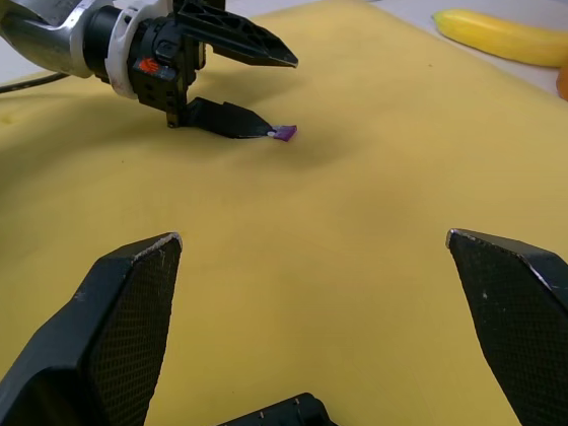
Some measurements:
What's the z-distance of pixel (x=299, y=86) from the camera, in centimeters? 34.5
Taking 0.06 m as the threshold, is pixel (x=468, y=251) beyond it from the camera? yes
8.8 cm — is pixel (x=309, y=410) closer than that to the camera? no
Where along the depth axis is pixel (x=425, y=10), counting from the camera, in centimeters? 56.8
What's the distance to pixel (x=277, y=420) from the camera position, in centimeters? 13.9
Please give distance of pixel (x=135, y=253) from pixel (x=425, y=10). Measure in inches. 24.3
